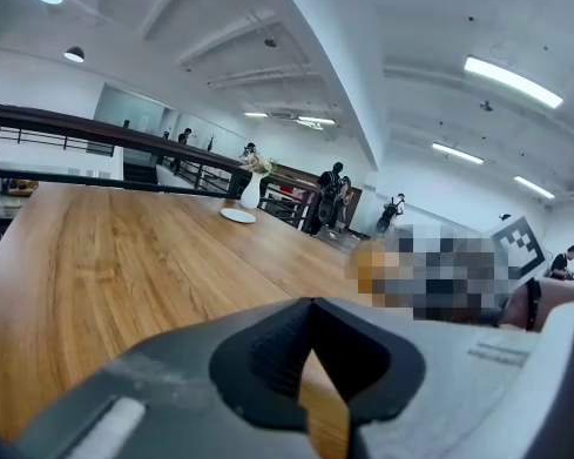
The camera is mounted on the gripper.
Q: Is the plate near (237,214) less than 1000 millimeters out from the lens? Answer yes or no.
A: Yes
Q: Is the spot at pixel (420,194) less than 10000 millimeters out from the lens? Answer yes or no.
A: Yes
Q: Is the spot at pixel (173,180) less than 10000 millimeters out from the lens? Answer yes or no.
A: Yes
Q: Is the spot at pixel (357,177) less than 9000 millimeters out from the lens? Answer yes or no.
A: Yes
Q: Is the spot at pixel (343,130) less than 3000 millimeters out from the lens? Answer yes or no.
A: No
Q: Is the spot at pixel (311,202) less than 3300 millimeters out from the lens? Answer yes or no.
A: Yes
